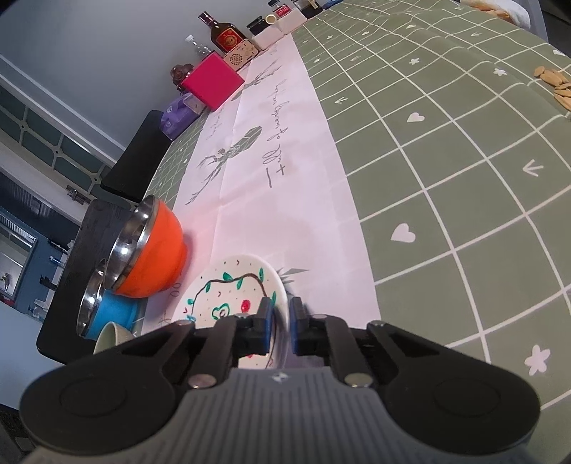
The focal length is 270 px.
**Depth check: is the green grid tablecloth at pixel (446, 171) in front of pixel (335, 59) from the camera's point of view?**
Yes.

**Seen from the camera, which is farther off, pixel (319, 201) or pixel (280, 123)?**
Pixel (280, 123).

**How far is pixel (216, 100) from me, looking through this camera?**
Approximately 60.1 centimetres.

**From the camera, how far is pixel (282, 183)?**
Approximately 24.9 centimetres.

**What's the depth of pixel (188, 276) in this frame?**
Approximately 28.1 centimetres.

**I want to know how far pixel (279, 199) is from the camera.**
Approximately 23.8 centimetres.

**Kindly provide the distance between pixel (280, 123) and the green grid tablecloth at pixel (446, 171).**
Approximately 23.0 centimetres.

